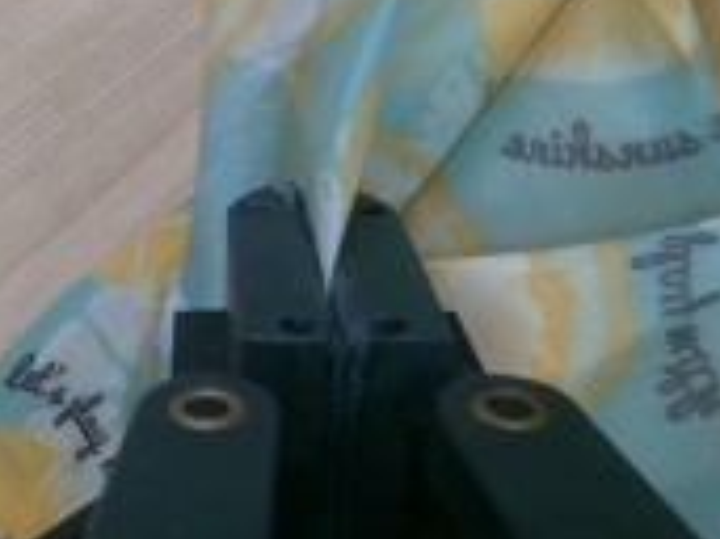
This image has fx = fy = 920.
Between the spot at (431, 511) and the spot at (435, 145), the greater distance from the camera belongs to the spot at (435, 145).
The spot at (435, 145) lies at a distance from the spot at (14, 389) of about 2.7 inches.
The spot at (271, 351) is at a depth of 3.2 inches.
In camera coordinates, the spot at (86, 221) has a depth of 6.0 inches.
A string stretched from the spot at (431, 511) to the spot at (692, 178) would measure 2.6 inches.
